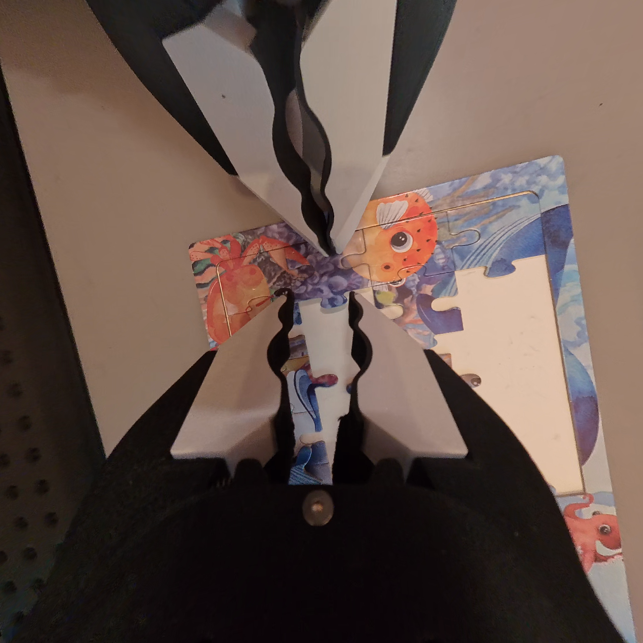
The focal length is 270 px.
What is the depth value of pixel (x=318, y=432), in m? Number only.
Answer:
0.169
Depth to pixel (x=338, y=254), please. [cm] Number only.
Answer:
15.9
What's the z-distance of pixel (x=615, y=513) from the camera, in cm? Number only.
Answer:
15.0
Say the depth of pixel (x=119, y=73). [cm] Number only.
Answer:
16.9
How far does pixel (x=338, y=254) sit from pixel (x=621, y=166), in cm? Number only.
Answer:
15.2
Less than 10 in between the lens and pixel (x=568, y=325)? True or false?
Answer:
True
